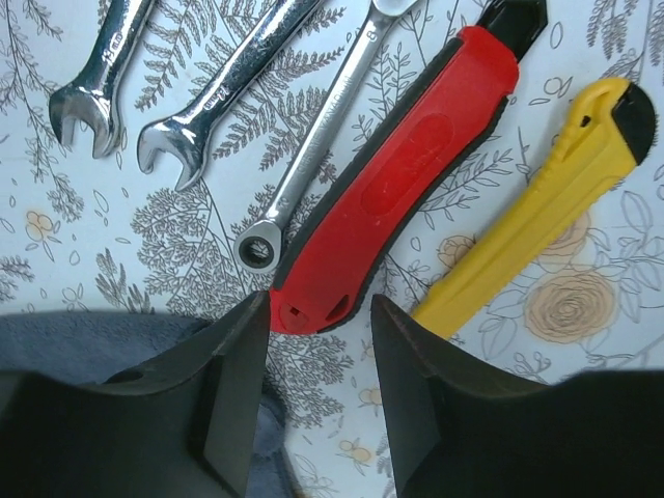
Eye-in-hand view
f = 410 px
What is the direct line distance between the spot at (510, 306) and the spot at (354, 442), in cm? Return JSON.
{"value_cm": 12}
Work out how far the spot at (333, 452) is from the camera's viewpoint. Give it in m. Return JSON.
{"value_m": 0.24}
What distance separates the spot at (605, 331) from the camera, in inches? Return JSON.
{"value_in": 7}
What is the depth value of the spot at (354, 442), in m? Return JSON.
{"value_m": 0.24}
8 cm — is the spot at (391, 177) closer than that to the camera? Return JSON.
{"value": false}
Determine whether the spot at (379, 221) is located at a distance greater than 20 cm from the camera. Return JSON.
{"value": false}
